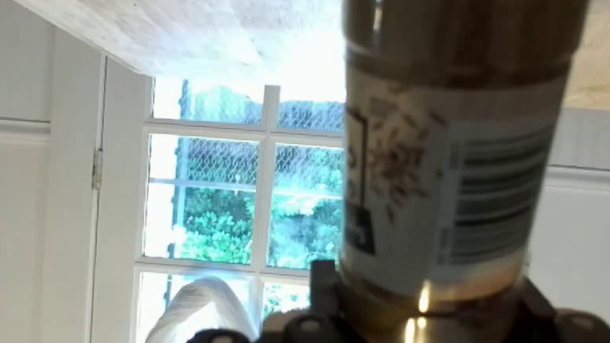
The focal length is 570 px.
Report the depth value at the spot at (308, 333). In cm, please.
11.7 cm
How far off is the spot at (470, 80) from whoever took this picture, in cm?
9.7 cm
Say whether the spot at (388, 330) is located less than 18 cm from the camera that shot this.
yes
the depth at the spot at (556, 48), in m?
0.098 m
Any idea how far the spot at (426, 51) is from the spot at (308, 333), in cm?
6.0 cm
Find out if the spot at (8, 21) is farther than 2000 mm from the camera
no
